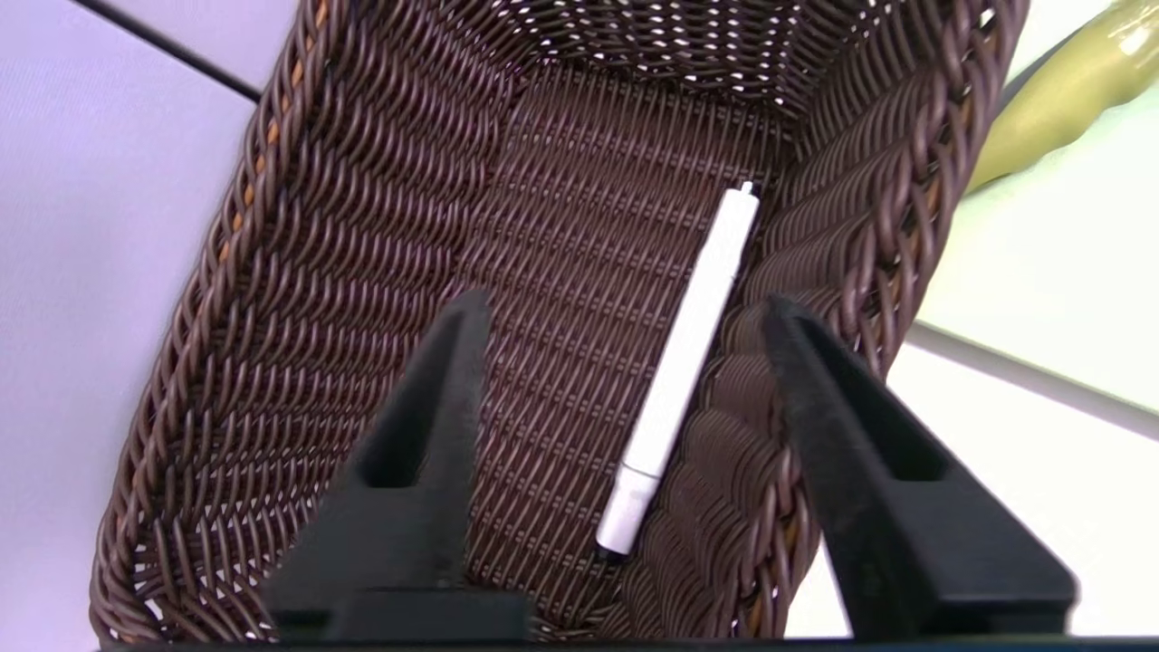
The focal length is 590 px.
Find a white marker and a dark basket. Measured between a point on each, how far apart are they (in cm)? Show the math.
White marker: pixel (683, 361), depth ~ 23.6 cm
Dark basket: pixel (299, 300), depth ~ 21.3 cm
Difference across the image ~ 14.6 cm
Depth difference = 23.6 - 21.3 = 2.3 cm
Straight-line distance = sqrt(difference across the image**2 + depth difference**2) = sqrt(14.6**2 + 2.3**2) = 14.8 cm
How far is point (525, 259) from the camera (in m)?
0.264
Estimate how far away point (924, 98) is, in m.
0.144
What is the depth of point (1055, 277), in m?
0.211
